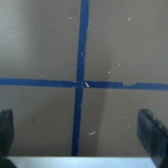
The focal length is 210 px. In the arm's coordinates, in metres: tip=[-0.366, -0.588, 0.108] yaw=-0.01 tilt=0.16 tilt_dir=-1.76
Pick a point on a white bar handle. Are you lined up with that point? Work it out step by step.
White bar handle: at (74, 162)
Spot straight below the gripper: (73, 61)
Error right in the picture ≈ 0.000 m
Error up in the picture ≈ -0.106 m
Picture right, in the arm's axes = (cos(yaw), sin(yaw)) = (cos(-0.01), sin(-0.01)) = (1.000, -0.010)
Picture up, in the arm's axes = (-sin(yaw), cos(yaw)) = (0.010, 1.000)
Move = error right · picture right + error up · picture up = 0.000 · (1.000, -0.010) + (-0.106) · (0.010, 1.000) = (-0.001, -0.106) m
Target = tip + move = (-0.366, -0.588) + (-0.001, -0.106) = (-0.367, -0.694) m
Length of the move = √((-0.001)² + (-0.106)²) = 0.106 m
Lined up (within 0.02 m)? 0.106 ≥ 0.02, so no
